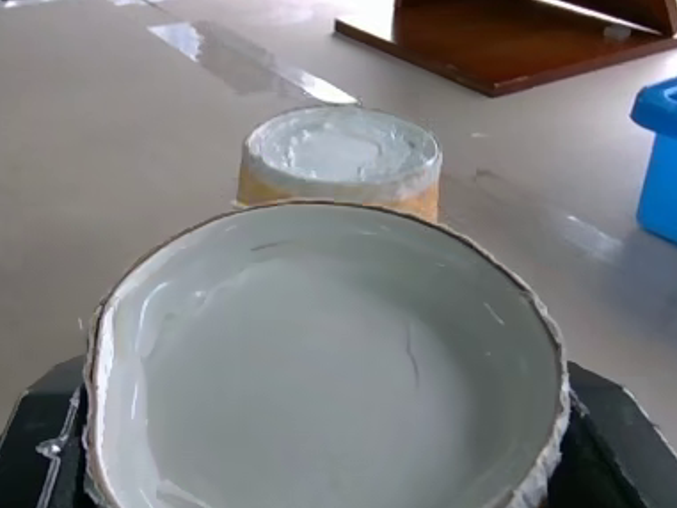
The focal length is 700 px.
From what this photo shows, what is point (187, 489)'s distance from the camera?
0.07 metres

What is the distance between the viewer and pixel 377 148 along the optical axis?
0.20m

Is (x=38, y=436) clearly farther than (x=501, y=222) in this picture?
No

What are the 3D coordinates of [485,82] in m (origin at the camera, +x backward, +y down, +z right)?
(-0.455, -0.106, 0.089)

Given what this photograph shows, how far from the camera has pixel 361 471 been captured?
7.2cm

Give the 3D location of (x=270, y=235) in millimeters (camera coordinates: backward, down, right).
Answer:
(-89, -2, -9)

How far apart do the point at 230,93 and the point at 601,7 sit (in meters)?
0.31

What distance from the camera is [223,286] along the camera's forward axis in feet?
0.28

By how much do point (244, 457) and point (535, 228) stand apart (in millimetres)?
273

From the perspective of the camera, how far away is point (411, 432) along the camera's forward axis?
75mm

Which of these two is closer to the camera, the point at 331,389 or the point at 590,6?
the point at 331,389

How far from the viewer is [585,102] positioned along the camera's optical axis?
0.45 m

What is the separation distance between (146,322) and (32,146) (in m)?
0.32

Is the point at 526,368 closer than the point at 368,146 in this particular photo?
Yes

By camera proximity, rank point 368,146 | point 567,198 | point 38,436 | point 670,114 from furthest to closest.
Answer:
point 567,198 > point 670,114 > point 368,146 > point 38,436

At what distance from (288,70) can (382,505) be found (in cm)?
44.4

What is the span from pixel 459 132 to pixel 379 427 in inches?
13.65

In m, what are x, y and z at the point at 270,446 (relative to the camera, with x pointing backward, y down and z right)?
(-0.073, 0.020, -0.007)

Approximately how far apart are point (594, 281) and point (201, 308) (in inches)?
9.52

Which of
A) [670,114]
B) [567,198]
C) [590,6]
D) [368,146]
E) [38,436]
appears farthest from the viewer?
[590,6]

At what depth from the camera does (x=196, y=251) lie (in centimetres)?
8.4

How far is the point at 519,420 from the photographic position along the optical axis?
75 millimetres

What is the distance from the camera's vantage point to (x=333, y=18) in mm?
588
